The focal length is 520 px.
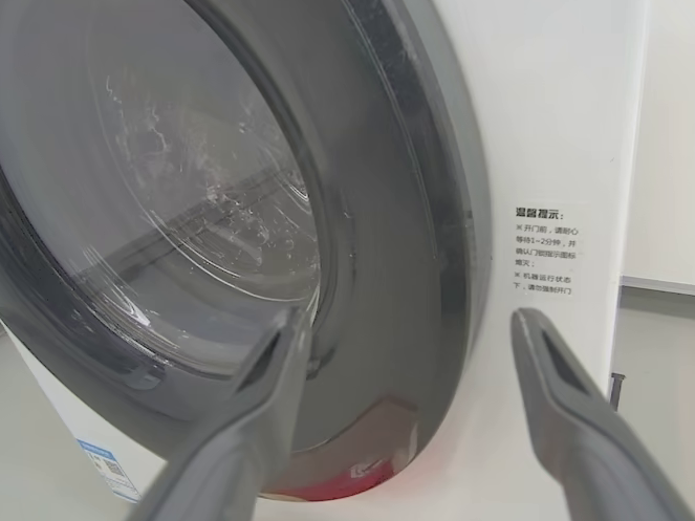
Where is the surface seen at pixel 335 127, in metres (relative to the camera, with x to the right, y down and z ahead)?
(-0.004, -0.053, 0.210)

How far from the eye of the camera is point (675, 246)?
0.752 metres

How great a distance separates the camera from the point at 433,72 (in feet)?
0.604

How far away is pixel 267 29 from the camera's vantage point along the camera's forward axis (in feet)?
0.674

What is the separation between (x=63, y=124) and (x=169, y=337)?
17.6cm

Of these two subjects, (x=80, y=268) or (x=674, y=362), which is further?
(x=674, y=362)

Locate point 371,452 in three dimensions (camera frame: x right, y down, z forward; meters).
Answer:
(0.014, 0.113, 0.300)

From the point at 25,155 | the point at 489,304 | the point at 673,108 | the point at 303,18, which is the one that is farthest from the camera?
the point at 673,108

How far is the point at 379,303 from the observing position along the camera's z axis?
24.5 cm

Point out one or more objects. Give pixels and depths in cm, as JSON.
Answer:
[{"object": "washing machine", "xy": [558, 57], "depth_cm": 18.7}]

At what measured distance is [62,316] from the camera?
1.442ft

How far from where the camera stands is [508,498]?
323 mm

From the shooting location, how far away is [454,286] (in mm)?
216

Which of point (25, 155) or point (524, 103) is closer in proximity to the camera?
point (524, 103)

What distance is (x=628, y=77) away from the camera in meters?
0.179

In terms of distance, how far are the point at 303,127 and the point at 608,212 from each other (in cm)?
13.1

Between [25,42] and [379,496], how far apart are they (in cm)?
39.2

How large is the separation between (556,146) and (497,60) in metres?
0.041
